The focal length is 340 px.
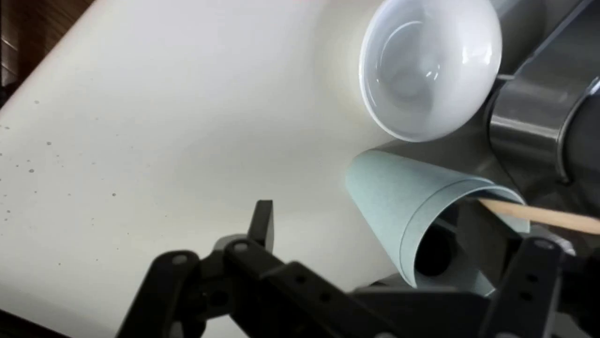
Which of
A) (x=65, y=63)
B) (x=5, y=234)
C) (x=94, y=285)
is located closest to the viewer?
(x=65, y=63)

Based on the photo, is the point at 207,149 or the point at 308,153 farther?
the point at 308,153

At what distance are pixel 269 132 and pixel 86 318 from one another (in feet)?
0.780

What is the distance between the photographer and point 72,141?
262 mm

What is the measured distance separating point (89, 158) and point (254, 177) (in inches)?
5.16

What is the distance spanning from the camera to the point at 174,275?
0.099 m

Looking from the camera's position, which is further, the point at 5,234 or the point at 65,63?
the point at 5,234

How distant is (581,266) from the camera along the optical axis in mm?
112

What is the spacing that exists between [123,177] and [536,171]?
350 millimetres

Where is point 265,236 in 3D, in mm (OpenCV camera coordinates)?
(-14, 24, 127)

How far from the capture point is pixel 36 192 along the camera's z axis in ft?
0.874

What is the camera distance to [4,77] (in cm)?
94.4

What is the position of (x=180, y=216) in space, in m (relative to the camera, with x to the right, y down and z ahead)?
(-0.109, 0.041, 0.306)

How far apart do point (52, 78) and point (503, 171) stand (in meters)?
0.444

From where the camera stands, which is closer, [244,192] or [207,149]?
[207,149]

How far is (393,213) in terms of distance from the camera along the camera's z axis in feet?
0.768

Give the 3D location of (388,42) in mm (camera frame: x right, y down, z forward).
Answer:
(75, -110, 298)

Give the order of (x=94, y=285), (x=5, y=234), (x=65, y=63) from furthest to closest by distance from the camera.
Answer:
(x=94, y=285) → (x=5, y=234) → (x=65, y=63)

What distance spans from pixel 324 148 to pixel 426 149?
0.113 m

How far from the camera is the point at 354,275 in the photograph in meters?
0.388

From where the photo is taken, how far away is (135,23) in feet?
0.811

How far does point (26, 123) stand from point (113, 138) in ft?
0.186

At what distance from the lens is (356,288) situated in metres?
0.395
